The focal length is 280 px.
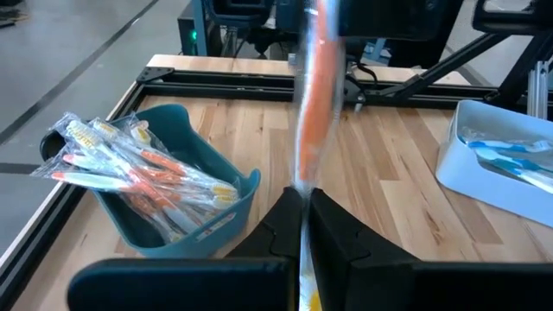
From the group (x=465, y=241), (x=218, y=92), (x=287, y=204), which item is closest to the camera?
(x=287, y=204)

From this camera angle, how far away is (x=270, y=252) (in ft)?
0.199

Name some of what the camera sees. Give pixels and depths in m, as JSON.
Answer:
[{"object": "teal bin", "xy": [177, 207], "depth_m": 0.295}, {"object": "orange toothbrush", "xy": [311, 96], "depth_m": 0.098}]

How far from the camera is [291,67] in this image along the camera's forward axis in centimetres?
65.4

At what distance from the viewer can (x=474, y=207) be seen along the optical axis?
39.4cm

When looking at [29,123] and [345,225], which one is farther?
[29,123]

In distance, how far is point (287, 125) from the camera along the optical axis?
0.509 metres

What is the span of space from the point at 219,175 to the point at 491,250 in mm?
355

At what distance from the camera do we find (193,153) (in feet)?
1.293

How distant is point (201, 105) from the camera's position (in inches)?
21.21

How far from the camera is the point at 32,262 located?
0.969 feet

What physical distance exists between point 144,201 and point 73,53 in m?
3.115

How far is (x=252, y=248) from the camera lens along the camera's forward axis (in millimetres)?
62

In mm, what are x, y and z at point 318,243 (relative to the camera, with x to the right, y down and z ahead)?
(11, 24, 80)

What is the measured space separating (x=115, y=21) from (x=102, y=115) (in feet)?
6.476

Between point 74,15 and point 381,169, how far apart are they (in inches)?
167.57

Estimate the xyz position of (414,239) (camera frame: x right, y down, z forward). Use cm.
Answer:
(17.2, 10.3, 35.0)

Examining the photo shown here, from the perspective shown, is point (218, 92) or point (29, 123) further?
point (29, 123)
